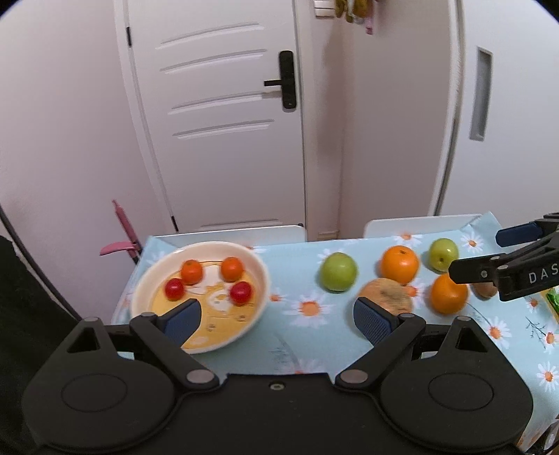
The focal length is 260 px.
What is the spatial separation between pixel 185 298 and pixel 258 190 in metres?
1.042

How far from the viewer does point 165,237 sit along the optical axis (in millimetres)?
431

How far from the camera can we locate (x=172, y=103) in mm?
1032

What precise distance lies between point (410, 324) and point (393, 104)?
684mm

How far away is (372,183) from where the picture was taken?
852 millimetres

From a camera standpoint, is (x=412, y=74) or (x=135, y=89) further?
(x=135, y=89)

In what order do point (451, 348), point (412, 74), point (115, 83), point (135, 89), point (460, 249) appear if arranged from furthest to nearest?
point (135, 89), point (115, 83), point (412, 74), point (460, 249), point (451, 348)

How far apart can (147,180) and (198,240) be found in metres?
1.024

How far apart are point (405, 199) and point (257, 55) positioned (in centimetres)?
86.7

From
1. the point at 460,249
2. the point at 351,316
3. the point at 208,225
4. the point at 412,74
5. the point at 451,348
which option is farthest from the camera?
the point at 208,225

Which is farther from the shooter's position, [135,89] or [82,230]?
[135,89]

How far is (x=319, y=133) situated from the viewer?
1.152m

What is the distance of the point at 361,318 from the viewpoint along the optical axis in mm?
127

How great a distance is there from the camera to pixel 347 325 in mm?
314

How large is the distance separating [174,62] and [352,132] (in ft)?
2.825

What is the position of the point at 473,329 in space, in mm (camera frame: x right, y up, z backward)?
(73, -33, -73)

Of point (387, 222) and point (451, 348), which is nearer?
point (451, 348)

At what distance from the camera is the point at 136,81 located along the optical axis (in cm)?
93.3

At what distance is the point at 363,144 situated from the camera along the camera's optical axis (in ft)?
2.907

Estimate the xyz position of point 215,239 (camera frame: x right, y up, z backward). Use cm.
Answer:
(-10.6, 0.3, -43.4)

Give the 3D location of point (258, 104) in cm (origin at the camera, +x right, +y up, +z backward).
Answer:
(-8.9, 62.1, -106.3)

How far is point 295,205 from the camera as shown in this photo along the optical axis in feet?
4.618

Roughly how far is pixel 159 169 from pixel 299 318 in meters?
1.210
